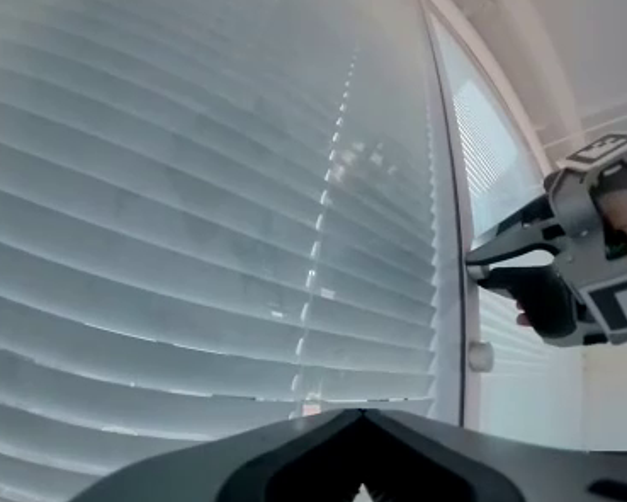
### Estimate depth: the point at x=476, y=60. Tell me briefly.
The point at x=476, y=60 is at a depth of 1027 millimetres.

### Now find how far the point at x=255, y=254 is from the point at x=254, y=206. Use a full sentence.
The point at x=254, y=206 and the point at x=255, y=254 sit about 32 millimetres from each other.

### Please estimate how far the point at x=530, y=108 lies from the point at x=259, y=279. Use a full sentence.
The straight-line distance between the point at x=530, y=108 and the point at x=259, y=279 is 3748 millimetres.

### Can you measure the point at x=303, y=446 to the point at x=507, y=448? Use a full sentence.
The point at x=303, y=446 and the point at x=507, y=448 sit about 65 millimetres from each other.

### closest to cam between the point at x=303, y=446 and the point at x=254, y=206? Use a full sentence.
Between the point at x=303, y=446 and the point at x=254, y=206, the one closer to the camera is the point at x=303, y=446.

